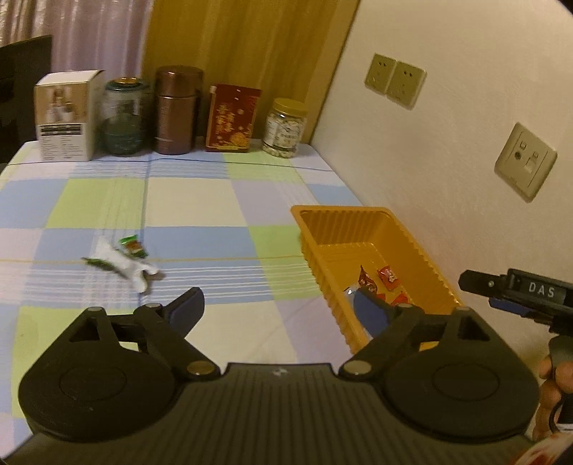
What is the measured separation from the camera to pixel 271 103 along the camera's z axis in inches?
26.51

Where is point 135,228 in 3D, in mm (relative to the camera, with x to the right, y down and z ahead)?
(-225, 3, 381)

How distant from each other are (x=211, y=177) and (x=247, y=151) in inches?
6.14

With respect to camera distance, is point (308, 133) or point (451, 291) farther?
point (308, 133)

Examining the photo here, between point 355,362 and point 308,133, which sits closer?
point 355,362

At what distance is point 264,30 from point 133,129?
390 millimetres

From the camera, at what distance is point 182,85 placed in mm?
481

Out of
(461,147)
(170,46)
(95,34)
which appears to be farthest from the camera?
(95,34)

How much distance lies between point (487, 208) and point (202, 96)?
645 mm

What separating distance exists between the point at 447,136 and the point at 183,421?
1.681 ft

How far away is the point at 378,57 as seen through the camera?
50.6 cm

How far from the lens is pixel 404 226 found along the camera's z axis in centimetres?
49.8

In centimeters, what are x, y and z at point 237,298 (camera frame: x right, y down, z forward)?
(-5.3, 9.3, 33.8)

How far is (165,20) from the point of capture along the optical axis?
43.0 cm

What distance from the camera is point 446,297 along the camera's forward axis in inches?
13.77

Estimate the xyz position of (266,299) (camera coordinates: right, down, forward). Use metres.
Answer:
(-0.016, 0.097, 0.347)

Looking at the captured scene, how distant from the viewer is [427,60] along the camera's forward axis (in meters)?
0.392

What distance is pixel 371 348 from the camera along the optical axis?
0.069 m

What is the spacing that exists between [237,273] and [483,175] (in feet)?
1.362

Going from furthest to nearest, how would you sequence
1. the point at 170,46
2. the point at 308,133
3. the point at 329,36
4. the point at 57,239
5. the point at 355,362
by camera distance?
the point at 308,133 > the point at 329,36 > the point at 170,46 > the point at 57,239 > the point at 355,362

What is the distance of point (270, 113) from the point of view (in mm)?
634

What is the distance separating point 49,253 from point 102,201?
14.4 centimetres

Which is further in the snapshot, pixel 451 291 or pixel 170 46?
pixel 170 46
